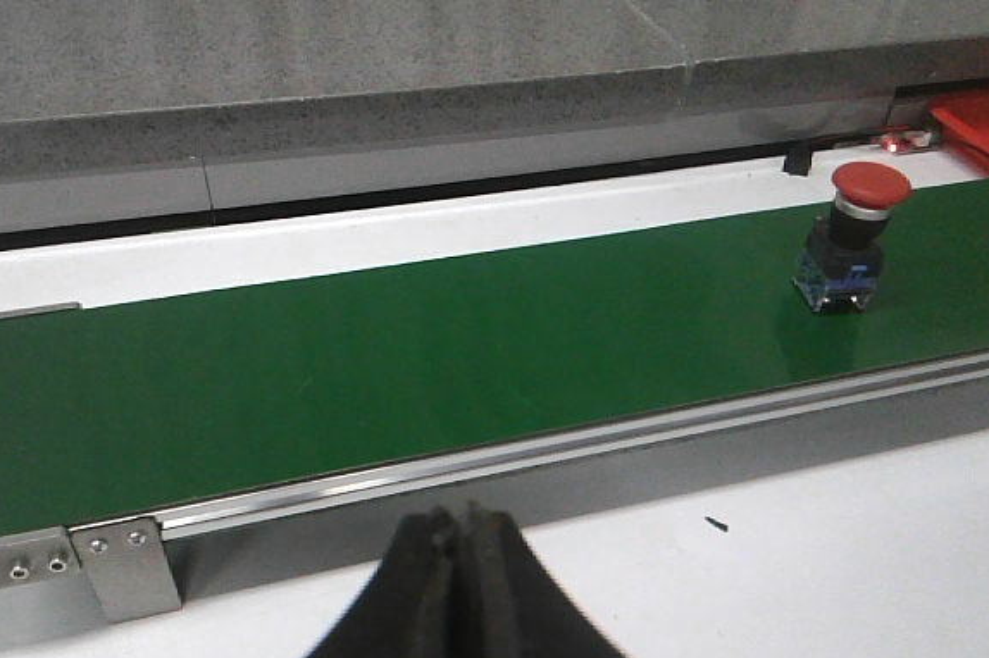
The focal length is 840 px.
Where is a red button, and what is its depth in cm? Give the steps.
Pixel: (872, 185)
Edge pixels: (836, 186), (910, 186)
Size in pixels = 910 − 836 = 74 px
Physical size ≈ 3.6 cm
Distance from the camera = focal length × physical size ÷ size in pixels = 840 × 3.6 ÷ 74 = 40.9 cm
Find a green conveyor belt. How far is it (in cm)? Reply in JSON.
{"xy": [71, 417], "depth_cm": 39.7}
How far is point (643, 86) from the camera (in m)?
0.647
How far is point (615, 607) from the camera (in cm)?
40.8
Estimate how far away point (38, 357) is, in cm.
42.7
